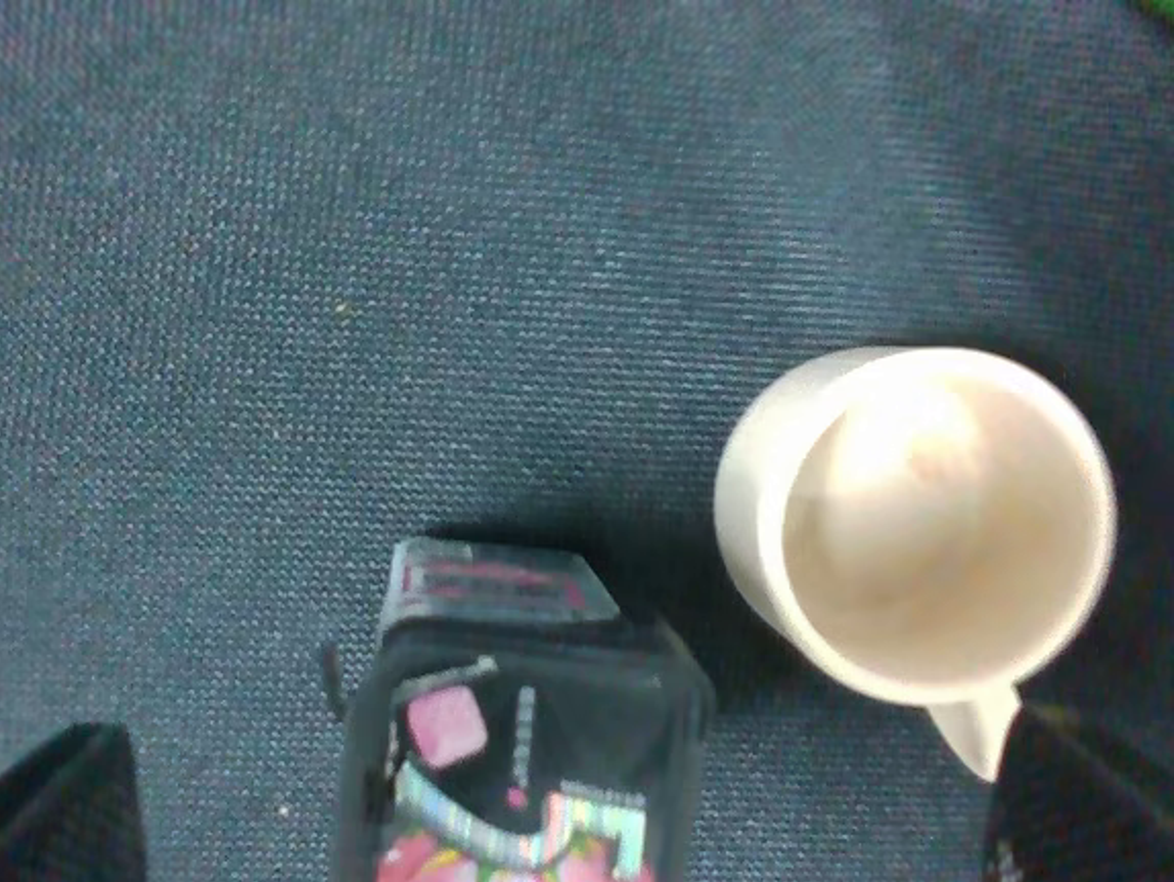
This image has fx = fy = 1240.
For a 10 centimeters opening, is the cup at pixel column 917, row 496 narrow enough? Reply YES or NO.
YES
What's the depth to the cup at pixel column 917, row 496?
approx. 22.5 centimeters
